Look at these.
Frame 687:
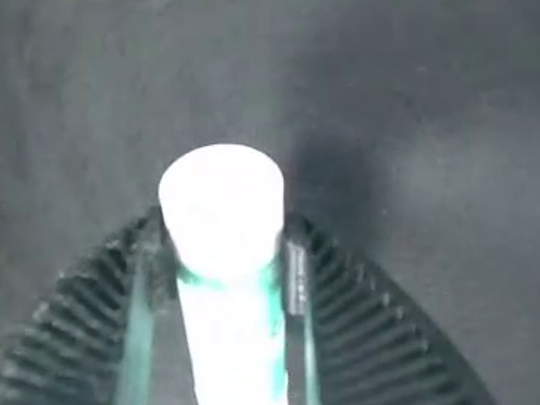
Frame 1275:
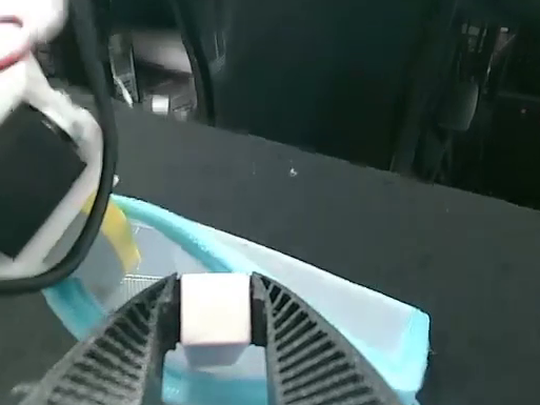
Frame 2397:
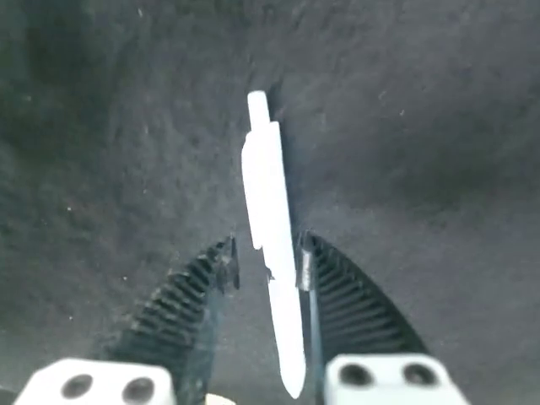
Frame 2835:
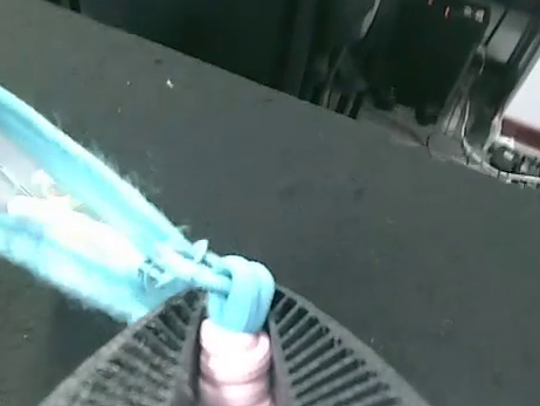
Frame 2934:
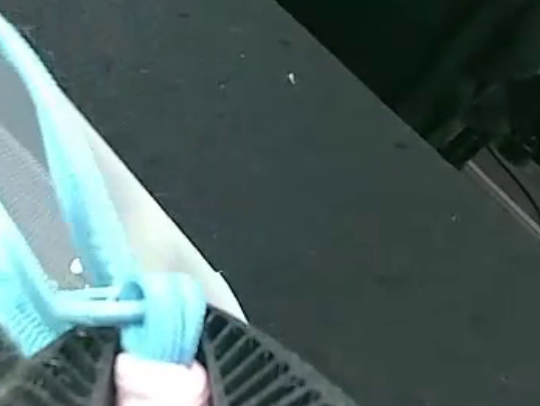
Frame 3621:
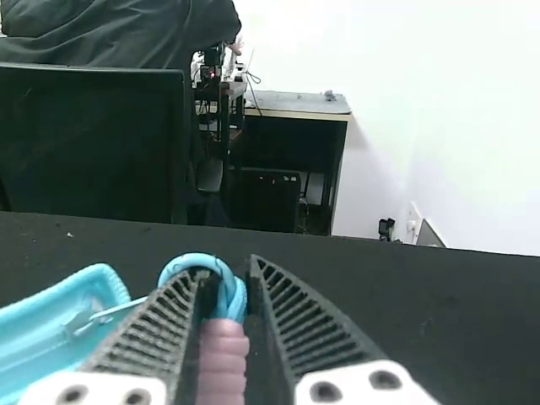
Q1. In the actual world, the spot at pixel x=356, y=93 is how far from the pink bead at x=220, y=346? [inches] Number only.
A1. 59.0

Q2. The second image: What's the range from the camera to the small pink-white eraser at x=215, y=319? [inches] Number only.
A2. 4.7

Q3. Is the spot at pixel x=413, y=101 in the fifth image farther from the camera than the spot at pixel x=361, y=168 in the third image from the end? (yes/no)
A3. yes

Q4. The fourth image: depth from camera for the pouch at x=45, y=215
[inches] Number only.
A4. 6.0

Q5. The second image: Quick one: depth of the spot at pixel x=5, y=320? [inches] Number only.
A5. 11.7

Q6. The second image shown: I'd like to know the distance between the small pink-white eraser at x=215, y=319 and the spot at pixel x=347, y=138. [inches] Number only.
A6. 24.8

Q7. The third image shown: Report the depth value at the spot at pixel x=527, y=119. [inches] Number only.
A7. 4.7

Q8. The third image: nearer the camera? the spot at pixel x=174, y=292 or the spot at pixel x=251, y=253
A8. spot at pixel x=174, y=292

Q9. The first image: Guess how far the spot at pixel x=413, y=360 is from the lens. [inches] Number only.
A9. 3.7

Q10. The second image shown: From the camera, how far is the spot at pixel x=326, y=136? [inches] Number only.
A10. 29.0

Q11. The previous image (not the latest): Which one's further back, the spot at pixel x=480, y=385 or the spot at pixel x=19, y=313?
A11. spot at pixel x=480, y=385

